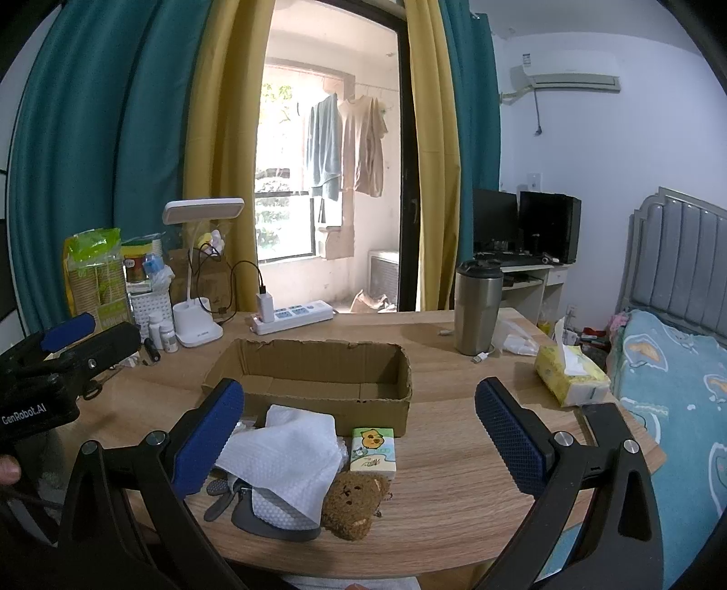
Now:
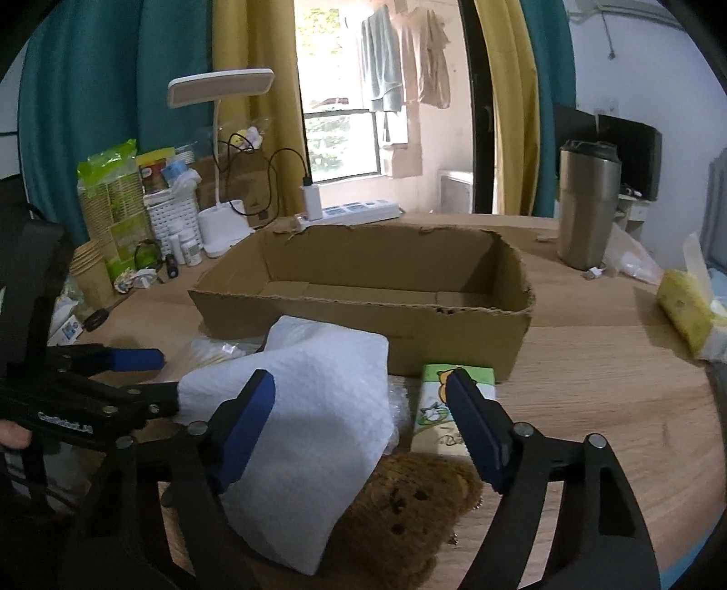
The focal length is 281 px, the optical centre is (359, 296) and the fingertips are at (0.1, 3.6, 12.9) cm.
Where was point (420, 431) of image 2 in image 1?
[353, 461]
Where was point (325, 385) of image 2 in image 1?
[307, 439]
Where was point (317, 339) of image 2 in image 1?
[299, 419]
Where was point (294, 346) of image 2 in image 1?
[286, 424]
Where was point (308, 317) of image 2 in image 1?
[288, 405]
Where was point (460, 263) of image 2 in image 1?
[375, 366]
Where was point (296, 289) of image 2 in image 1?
[264, 382]
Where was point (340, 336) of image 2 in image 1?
[310, 417]
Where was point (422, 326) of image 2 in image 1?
[349, 410]
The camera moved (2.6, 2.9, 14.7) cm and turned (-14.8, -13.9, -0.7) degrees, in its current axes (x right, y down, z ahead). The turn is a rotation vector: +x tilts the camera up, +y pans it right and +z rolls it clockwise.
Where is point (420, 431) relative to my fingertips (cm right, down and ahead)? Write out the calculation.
In image 1: (353, 461)
Lens distortion: too large to triangulate
Estimated depth ≈ 13.2 cm
Right of the camera ≈ 3.1 cm
Down from the camera ≈ 7.0 cm
Offset = (right, down, depth) - fingertips = (3.1, 7.0, 13.2) - (0.1, 3.6, 12.9) = (3.0, 3.4, 0.3) cm
Between the fingers? no
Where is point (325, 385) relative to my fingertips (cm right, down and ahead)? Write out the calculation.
In image 1: (307, 439)
Lens distortion: too large to triangulate
Estimated depth ≈ 11.2 cm
Right of the camera ≈ -1.4 cm
Down from the camera ≈ 3.7 cm
Offset = (right, down, depth) - fingertips = (-1.4, 3.7, 11.2) - (0.1, 3.6, 12.9) = (-1.5, 0.1, -1.7) cm
Between the fingers? yes
